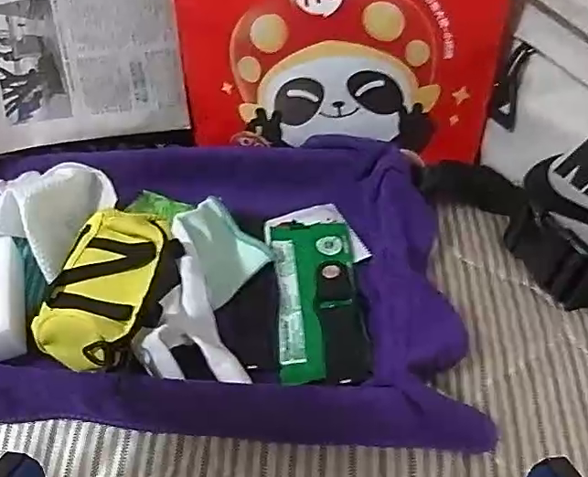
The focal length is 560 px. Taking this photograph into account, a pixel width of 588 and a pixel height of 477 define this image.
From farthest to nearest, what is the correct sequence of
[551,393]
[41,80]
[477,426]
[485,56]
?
1. [41,80]
2. [485,56]
3. [551,393]
4. [477,426]

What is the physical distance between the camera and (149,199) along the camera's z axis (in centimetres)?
40.0

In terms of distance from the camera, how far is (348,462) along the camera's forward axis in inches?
11.11

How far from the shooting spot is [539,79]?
35.7 cm

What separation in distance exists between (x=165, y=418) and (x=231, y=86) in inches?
9.62

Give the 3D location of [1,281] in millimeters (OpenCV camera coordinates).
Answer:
(-182, 24, 317)

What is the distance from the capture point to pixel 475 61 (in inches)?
14.67

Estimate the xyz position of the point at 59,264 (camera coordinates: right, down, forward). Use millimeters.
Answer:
(-155, 15, 351)

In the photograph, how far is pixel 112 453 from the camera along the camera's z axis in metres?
0.290

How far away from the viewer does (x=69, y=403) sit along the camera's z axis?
289 millimetres

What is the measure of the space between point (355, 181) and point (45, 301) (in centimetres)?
23.7

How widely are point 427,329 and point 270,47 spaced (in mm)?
223

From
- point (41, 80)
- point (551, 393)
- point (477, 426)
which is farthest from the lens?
point (41, 80)

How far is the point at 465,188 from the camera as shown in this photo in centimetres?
42.6

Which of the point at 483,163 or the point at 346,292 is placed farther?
the point at 483,163

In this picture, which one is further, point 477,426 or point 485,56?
point 485,56

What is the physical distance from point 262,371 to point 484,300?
15.6 centimetres

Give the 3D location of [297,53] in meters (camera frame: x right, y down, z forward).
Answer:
(0.003, -0.132, 0.384)

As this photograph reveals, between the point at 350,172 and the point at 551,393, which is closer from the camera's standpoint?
the point at 551,393

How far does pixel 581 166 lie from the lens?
343 mm

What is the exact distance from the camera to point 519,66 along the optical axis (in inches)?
14.36

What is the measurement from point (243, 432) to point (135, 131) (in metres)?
0.261

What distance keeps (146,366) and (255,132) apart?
0.208 m
